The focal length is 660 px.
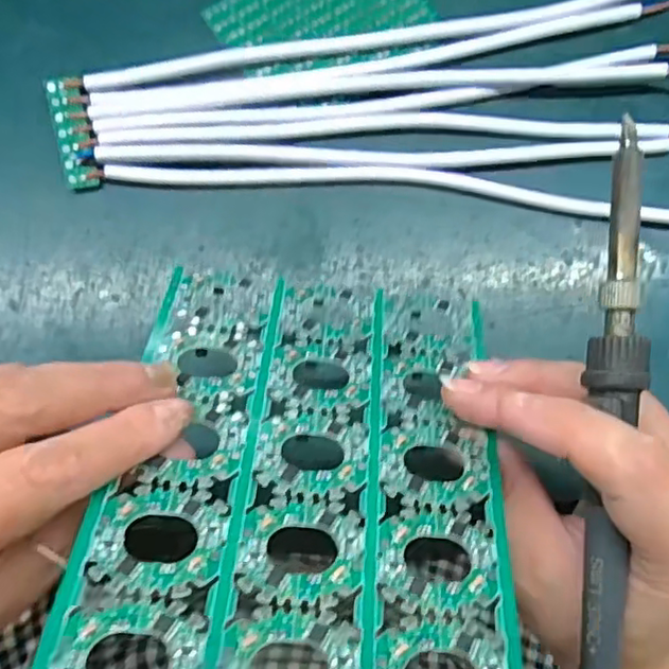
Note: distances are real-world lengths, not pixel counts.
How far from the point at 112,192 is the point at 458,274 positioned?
159mm

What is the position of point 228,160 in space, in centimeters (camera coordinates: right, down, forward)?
(-4.7, -7.7, 31.4)

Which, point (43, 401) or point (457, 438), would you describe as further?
point (457, 438)

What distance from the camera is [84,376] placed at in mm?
194

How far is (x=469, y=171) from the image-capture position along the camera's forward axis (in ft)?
1.033

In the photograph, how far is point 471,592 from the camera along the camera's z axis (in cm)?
17.5

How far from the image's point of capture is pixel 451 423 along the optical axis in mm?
219

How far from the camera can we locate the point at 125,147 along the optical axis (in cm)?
30.8

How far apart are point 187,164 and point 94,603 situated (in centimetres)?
20.4

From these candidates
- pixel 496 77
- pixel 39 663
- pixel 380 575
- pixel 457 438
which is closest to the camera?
pixel 39 663

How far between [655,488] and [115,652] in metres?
0.144

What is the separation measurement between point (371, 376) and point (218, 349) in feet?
0.180

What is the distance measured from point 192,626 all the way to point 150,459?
0.174 ft

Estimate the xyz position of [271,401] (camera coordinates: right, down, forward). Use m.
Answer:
(-0.020, 0.023, 0.221)

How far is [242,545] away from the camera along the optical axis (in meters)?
0.181

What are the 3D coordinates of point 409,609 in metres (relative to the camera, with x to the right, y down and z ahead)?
(0.020, 0.075, 0.171)

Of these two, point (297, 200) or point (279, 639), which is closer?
point (279, 639)

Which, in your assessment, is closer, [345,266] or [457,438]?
[457,438]

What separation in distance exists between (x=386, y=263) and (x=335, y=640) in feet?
0.600

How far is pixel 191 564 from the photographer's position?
0.578 ft

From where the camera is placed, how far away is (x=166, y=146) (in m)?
0.311

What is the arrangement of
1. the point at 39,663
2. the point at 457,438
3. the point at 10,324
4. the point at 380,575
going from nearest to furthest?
the point at 39,663 → the point at 380,575 → the point at 457,438 → the point at 10,324

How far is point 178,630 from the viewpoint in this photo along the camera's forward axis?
0.536 ft
